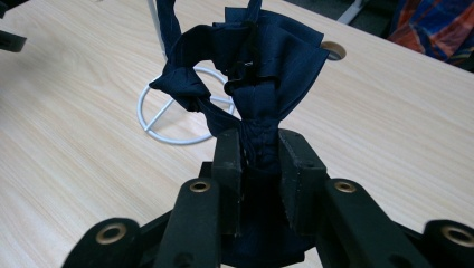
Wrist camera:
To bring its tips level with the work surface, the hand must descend eighteen centimetres.
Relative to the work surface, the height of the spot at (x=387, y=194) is zero centimetres.
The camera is twenty-eight centimetres above the work surface.
